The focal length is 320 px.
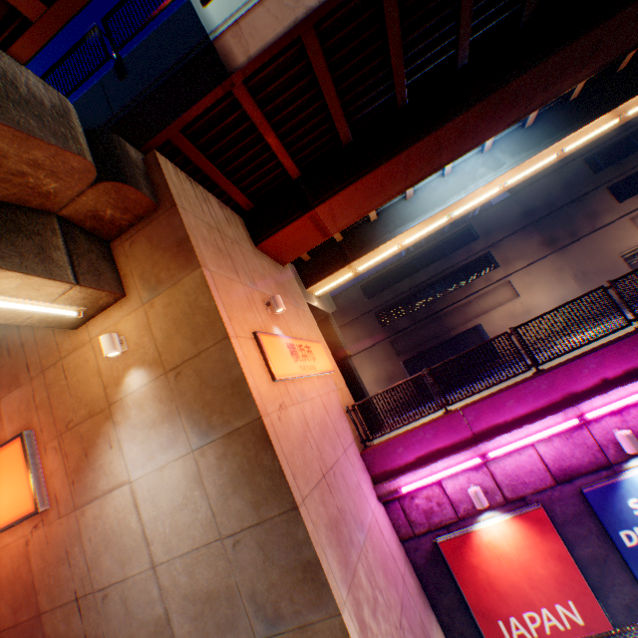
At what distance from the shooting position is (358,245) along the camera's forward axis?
14.5 m

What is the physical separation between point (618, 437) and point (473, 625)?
5.58 m

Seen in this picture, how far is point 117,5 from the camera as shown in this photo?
7602 millimetres

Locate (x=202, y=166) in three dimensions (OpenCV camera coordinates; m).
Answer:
(-2.94, -3.84, 8.06)

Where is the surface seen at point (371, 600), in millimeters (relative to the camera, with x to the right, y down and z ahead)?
(906, 4876, 5523)

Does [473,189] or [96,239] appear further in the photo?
[473,189]

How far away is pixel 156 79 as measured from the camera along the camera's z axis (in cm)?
711

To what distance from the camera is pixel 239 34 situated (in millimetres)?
6578

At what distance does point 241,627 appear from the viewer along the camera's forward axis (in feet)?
16.5

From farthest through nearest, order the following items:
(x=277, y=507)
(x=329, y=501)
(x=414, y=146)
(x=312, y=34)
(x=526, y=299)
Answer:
(x=526, y=299) → (x=414, y=146) → (x=312, y=34) → (x=329, y=501) → (x=277, y=507)

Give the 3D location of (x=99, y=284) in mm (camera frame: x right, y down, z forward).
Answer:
(-4156, -650, 6031)

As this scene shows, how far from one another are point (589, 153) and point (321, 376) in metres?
31.8

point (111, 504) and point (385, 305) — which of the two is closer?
point (111, 504)

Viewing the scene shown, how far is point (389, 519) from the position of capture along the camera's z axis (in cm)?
838

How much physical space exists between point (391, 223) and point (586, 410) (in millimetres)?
9799

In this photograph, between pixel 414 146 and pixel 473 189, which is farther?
pixel 473 189

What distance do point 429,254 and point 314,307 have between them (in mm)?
19146

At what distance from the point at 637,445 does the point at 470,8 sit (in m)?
10.3

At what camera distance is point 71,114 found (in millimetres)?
5441

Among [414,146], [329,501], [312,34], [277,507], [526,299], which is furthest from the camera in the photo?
[526,299]

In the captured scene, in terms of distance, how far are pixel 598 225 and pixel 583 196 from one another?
2676 mm

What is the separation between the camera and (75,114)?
18.4ft

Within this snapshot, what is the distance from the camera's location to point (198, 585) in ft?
17.5
